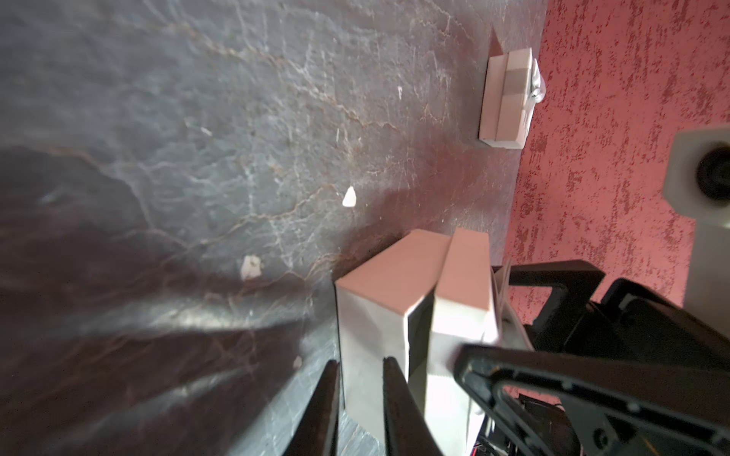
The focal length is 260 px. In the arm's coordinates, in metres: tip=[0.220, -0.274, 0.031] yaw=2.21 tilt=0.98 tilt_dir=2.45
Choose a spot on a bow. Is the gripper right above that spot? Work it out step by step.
Bow: pixel (538, 93)
Going straight down, the gripper lands at: (319, 347)
Offset right in the image: about 0.263 m
Offset up in the image: about 0.124 m
Image right, in the arm's axes = (cos(yaw), sin(yaw)) = (cos(2.21), sin(2.21)) = (-0.597, 0.803)
Image up, in the arm's axes = (-sin(yaw), cos(yaw)) = (-0.803, -0.597)
Move = offset right * image right + offset up * image up = 0.263 * (-0.597, 0.803) + 0.124 * (-0.803, -0.597) = (-0.257, 0.137) m
New position = tip + move = (0.220, -0.274) + (-0.257, 0.137) = (-0.037, -0.137) m
Distance to move = sqrt((-0.257)^2 + 0.137^2) = 0.291 m
Lined up (within 0.02 m)? 0.291 >= 0.02, so no
